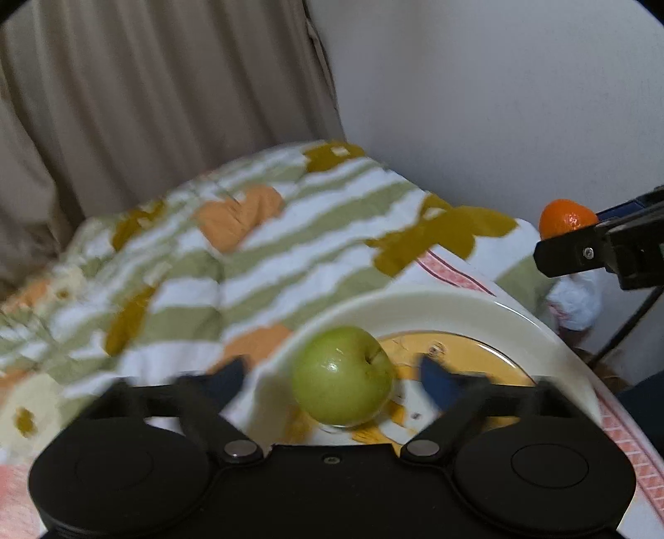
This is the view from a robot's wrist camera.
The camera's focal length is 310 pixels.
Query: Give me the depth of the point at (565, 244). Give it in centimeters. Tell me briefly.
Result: 8.8 cm from the camera.
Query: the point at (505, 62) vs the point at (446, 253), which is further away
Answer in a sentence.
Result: The point at (505, 62) is the more distant one.
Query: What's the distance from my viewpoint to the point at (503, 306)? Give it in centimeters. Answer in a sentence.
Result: The camera is 17.8 cm from the point at (503, 306).
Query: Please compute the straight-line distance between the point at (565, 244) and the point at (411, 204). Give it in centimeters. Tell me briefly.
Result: Looks like 54.4 cm.
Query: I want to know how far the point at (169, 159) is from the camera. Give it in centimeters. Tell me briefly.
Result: Estimated at 100.5 cm.
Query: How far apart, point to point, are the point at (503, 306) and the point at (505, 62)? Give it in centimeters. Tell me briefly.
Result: ~57.6 cm
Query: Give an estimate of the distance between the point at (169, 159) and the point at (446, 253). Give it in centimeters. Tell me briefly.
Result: Roughly 113.7 cm in a straight line.
